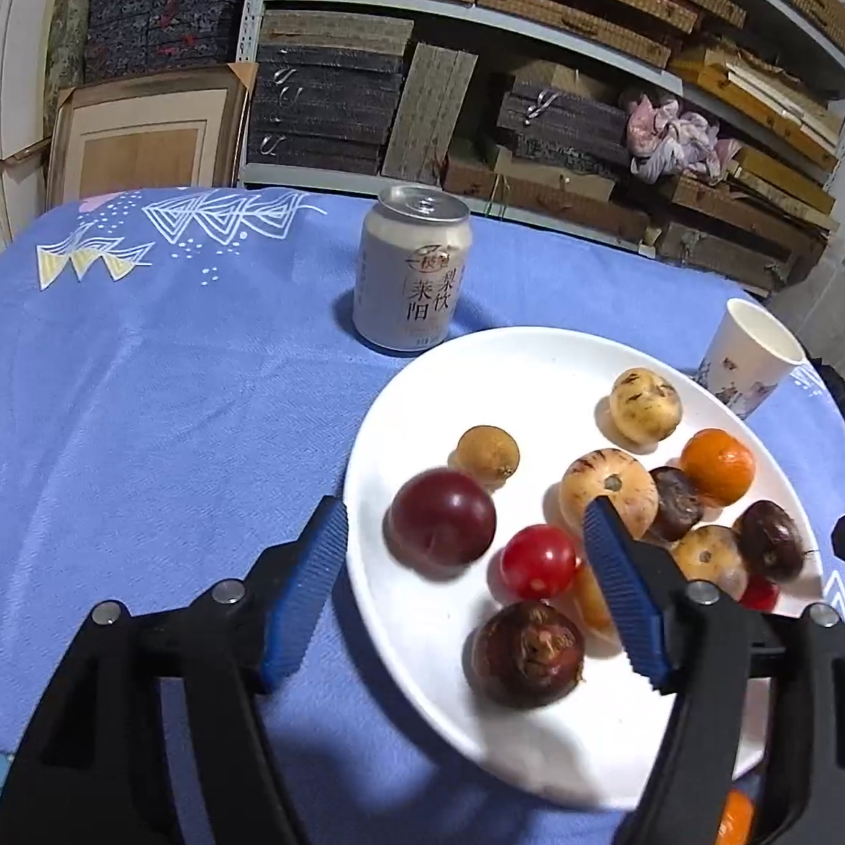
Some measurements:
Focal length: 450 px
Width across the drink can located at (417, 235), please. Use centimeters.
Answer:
approx. 6.0 centimeters
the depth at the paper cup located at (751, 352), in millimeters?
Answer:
approx. 249 millimeters
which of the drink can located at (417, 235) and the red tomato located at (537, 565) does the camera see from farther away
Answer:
the drink can
